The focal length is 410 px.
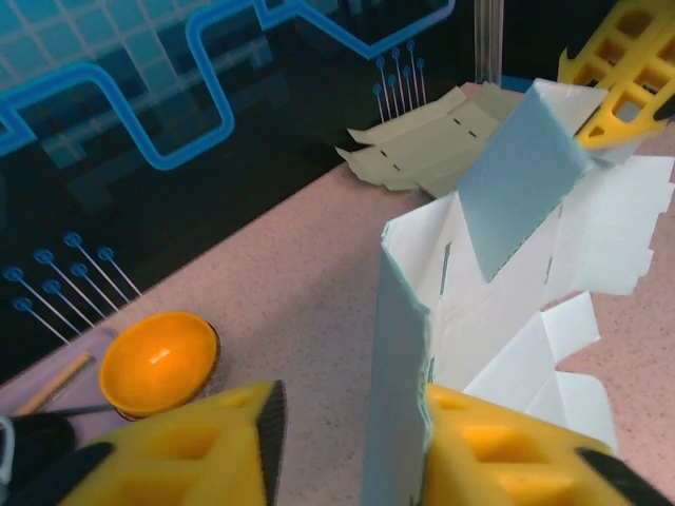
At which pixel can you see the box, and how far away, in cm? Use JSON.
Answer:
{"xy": [496, 253], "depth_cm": 13.2}

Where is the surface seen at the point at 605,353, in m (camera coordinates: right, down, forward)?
(0.248, 0.094, 0.376)

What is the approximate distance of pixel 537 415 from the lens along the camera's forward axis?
24.4 centimetres

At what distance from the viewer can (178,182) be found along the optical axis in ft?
1.851

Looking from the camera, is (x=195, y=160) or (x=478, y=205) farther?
(x=195, y=160)

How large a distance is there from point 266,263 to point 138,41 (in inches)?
12.21

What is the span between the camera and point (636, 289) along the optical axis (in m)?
0.415

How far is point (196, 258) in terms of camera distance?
0.627 m

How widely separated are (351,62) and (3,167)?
1.605ft

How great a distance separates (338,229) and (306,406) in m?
0.266

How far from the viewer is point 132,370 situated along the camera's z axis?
41.5 centimetres

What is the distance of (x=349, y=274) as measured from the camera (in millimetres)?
527

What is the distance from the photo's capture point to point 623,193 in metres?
0.249

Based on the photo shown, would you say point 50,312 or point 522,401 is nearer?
point 522,401

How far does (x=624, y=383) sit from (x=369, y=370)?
0.748 ft

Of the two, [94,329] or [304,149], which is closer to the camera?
[94,329]

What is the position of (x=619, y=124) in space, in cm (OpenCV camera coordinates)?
(11.8, -5.4, 17.0)

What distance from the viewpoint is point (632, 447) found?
1.046ft
